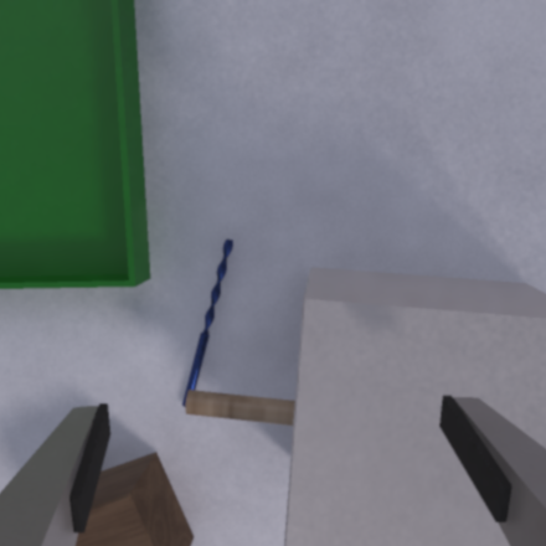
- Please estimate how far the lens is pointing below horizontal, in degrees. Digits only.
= 81
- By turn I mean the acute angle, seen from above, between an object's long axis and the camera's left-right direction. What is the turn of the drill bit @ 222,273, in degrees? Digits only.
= 75
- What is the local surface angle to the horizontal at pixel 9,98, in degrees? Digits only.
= 0
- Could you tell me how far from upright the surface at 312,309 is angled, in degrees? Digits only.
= 90
